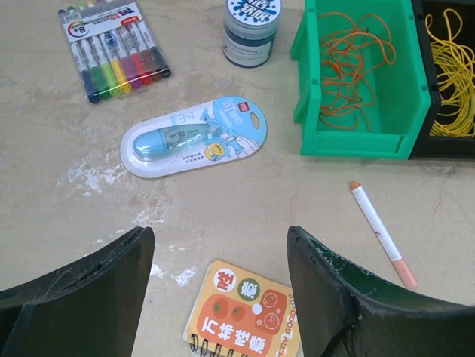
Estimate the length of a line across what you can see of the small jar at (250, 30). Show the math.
Real size ≈ 5.8 cm
Opposite edges: (224, 29), (276, 32)
Size in the image = sqrt((276 - 224)^2 + (32 - 29)^2) = 52 px
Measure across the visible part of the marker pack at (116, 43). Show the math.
Real size ≈ 9.7 cm
Opposite edges: (73, 59), (150, 31)
Size in the image = sqrt((150 - 73)^2 + (59 - 31)^2) = 82 px
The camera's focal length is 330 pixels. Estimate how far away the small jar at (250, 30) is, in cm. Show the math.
Distance = focal length * real size / size in the image = 330 * 5.8 / 52 = 36.8 cm
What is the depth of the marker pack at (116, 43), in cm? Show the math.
Distance = focal length * real size / size in the image = 330 * 9.7 / 82 = 39.0 cm
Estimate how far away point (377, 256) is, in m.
0.347
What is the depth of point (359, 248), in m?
0.348
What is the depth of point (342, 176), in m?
0.372
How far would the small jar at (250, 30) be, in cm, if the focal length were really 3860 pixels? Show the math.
Distance = focal length * real size / size in the image = 3860 * 5.8 / 52 = 430.5 cm
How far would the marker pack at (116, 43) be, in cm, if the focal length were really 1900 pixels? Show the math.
Distance = focal length * real size / size in the image = 1900 * 9.7 / 82 = 224.8 cm
